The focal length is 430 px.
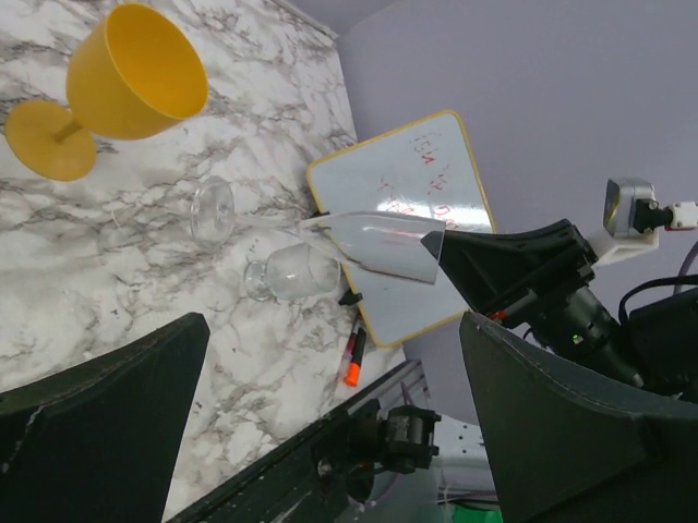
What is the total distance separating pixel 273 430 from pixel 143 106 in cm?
41.9

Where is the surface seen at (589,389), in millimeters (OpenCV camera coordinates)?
(44, 23, 79)

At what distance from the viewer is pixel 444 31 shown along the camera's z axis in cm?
85.0

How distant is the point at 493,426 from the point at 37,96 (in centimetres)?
47.1

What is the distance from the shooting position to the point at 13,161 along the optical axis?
362 mm

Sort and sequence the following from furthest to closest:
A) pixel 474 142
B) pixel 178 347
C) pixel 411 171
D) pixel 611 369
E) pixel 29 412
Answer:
pixel 474 142 > pixel 411 171 > pixel 611 369 > pixel 178 347 > pixel 29 412

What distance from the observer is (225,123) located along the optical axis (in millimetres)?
590

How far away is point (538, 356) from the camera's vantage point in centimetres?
10.0

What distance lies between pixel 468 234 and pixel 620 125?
21.25 inches

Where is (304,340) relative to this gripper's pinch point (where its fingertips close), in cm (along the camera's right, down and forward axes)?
(-6.5, 9.2, 49.5)

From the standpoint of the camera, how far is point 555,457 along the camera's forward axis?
0.081 meters

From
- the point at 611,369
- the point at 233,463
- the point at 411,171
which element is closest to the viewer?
the point at 611,369

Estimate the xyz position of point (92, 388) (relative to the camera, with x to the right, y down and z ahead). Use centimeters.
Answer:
(-5.2, 2.4, 8.4)

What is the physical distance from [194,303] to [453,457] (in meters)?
0.402

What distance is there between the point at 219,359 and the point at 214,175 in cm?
23.3

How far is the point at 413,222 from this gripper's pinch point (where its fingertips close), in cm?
23.7

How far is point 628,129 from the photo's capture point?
707 millimetres

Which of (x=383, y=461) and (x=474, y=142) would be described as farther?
(x=474, y=142)

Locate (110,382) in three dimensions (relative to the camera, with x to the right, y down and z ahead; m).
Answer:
(-0.052, 0.025, 0.090)

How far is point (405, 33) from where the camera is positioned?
0.891m

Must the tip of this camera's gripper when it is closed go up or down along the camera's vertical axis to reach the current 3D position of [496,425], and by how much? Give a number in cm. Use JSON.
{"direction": "down", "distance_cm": 2.4}

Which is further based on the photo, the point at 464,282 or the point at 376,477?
the point at 376,477

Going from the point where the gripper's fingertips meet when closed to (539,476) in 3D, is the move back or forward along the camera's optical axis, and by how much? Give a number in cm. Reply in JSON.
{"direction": "back", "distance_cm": 6.1}

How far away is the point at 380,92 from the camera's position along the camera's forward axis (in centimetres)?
93.7

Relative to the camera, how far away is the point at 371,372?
30.97 inches

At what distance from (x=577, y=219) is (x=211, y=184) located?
62.5cm

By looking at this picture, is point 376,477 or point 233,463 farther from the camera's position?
point 376,477
